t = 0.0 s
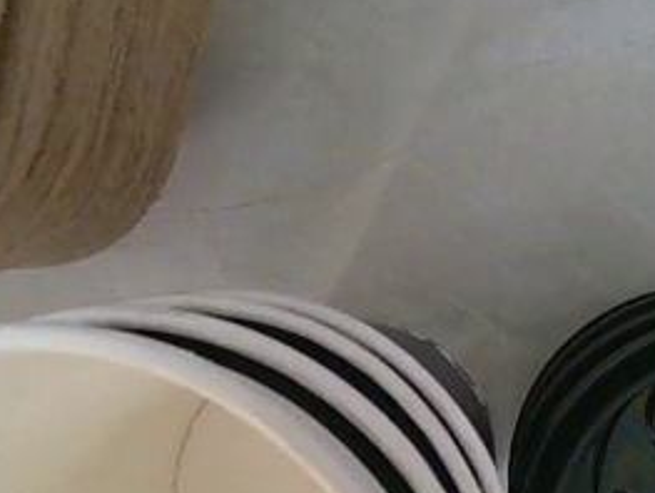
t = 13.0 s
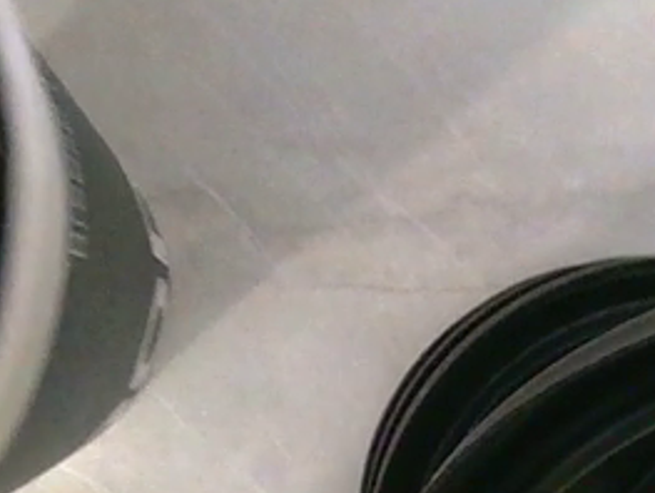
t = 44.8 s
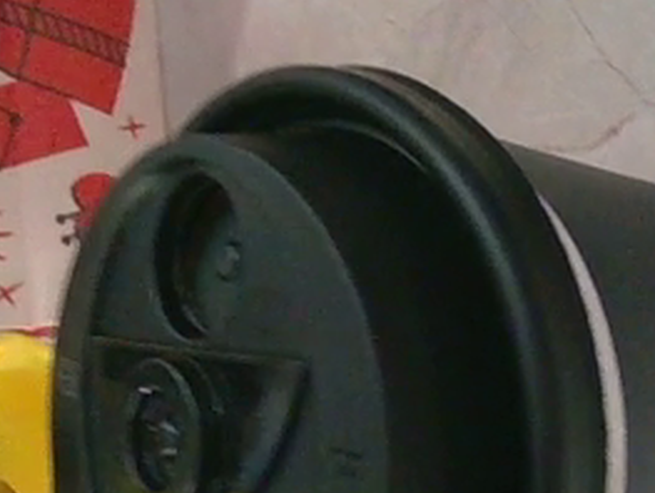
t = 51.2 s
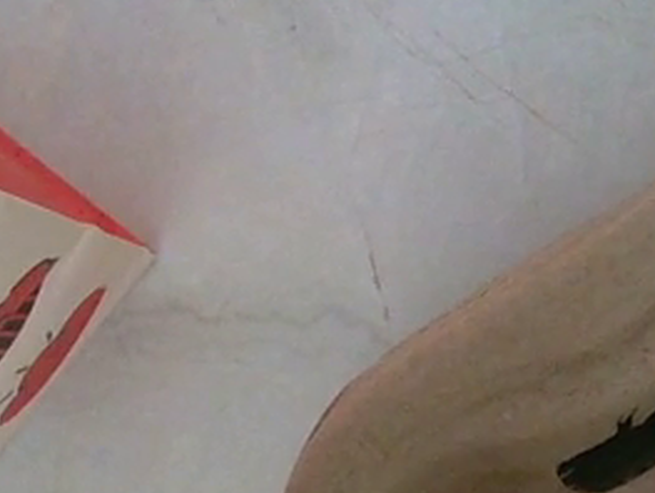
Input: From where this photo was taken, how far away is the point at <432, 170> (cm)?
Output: 25.5 centimetres
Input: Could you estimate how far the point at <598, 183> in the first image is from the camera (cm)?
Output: 24.4 centimetres
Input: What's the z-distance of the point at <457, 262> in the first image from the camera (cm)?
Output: 25.3 centimetres
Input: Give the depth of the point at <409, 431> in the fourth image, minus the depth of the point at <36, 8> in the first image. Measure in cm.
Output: -5.2 centimetres
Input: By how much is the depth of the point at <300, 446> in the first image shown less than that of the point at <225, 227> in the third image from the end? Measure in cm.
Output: 9.8 centimetres
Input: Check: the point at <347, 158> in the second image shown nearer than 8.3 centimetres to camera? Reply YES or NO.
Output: NO
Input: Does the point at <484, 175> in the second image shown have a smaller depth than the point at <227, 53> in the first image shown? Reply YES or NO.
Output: YES
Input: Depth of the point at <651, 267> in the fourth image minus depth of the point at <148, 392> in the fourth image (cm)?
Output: -14.2 centimetres
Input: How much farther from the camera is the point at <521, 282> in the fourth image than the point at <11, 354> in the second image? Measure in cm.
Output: 3.1 centimetres
